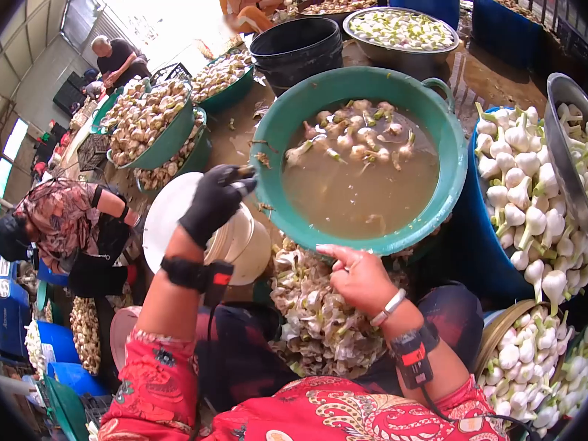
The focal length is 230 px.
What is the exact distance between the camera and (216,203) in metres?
0.288

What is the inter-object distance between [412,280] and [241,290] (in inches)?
24.67

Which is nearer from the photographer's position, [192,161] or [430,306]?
[430,306]

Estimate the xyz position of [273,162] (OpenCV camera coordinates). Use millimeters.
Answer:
(-55, -155, 585)

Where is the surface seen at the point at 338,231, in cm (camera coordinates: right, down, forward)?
(10.2, 2.5, 51.0)

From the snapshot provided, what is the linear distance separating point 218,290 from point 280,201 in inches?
11.44

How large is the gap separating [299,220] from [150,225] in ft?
1.501

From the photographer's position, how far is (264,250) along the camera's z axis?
788 millimetres

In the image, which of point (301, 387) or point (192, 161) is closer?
point (301, 387)

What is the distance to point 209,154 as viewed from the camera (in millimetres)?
1111

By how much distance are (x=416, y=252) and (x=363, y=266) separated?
34.3 cm

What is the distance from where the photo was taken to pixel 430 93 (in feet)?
1.506

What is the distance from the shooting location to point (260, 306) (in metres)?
0.603

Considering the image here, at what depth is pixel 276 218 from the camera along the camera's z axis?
19.48 inches

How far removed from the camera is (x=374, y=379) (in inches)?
12.93

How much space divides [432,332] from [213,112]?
1401 mm

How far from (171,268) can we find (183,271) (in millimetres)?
17

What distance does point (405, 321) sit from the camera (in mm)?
223

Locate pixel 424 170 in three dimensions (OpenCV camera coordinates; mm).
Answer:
(327, -124, 486)

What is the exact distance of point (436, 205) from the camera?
401 mm
